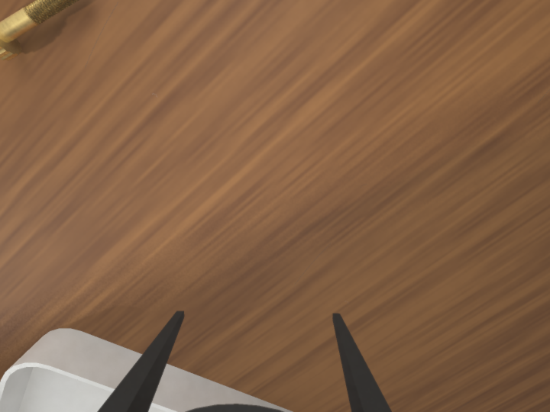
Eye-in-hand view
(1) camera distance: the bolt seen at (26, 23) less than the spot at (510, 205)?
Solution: Yes.
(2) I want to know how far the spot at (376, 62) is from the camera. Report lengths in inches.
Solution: The spot at (376, 62) sits about 6.1 in away.
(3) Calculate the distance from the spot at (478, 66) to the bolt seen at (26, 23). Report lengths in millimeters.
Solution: Approximately 227 mm.
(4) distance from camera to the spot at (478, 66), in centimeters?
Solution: Roughly 15.7 cm.
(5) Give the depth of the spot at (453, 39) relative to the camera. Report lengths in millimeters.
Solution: Depth: 153 mm.
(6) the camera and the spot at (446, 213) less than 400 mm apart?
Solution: Yes.
